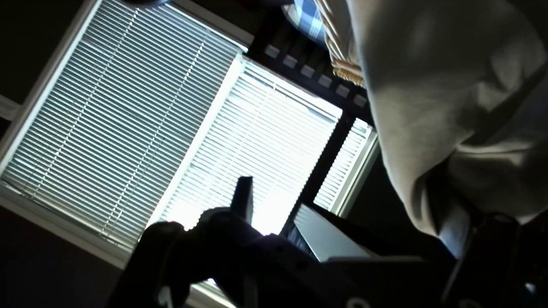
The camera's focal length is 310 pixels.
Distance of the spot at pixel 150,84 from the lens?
155 centimeters.
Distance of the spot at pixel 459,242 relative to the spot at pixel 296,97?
151 centimeters.
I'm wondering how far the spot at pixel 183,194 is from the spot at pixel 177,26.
84 centimeters.
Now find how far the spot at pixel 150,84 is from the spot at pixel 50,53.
50 centimeters.
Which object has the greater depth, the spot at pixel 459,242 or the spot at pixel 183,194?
The spot at pixel 183,194.
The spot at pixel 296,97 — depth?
160 centimeters.
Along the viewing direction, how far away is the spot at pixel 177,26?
158 centimeters.
